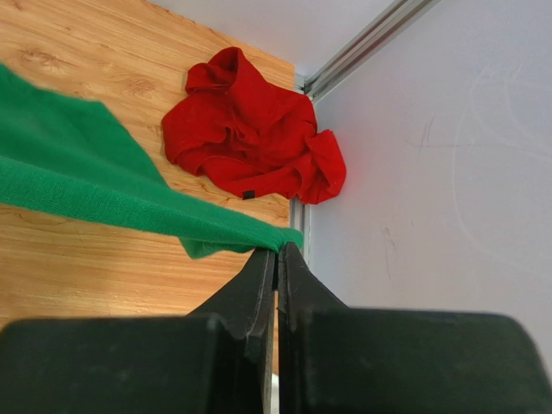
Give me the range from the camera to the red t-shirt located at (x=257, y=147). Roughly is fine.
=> 0.51m from the camera.
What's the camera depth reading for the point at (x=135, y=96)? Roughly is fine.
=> It's 0.49m away.
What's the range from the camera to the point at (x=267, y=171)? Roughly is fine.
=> 0.53m.
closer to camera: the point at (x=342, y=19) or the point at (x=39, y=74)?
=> The point at (x=39, y=74) is in front.
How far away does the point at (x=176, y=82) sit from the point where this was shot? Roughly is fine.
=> Roughly 0.53m.
